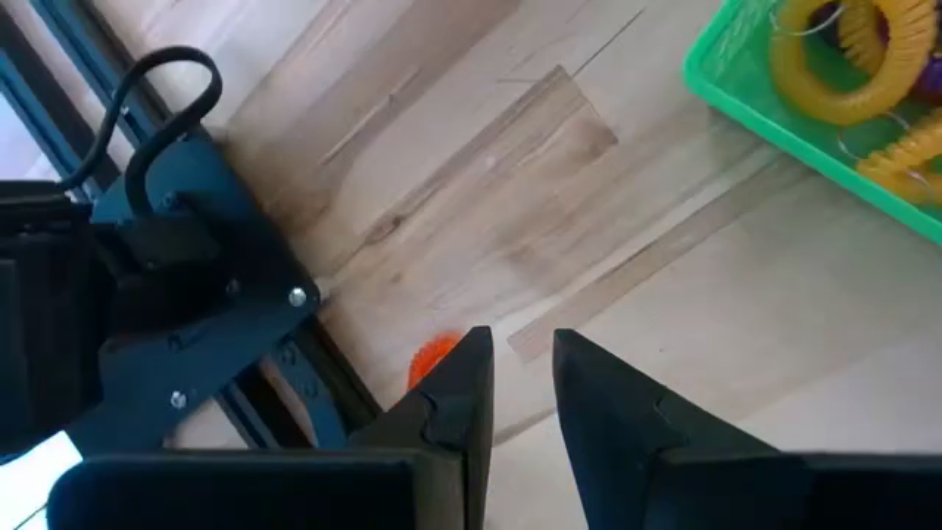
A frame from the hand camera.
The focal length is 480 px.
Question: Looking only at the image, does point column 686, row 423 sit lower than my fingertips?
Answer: Yes.

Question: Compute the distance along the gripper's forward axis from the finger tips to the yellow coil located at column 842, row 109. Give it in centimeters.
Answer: It's 7.8 centimeters.

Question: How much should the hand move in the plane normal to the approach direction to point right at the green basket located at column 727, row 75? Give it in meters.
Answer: The sideways and vertical offset from the gripper's axis to the green basket located at column 727, row 75 is 0.091 meters right and 0.063 meters up.

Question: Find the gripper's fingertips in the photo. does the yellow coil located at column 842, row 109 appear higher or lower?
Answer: In the photo, the yellow coil located at column 842, row 109 appears higher than the gripper's fingertips.

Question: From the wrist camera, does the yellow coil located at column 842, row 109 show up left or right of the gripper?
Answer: Right, that's it.

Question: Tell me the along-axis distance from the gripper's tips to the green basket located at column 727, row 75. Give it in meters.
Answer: Approx. 0.107 meters.

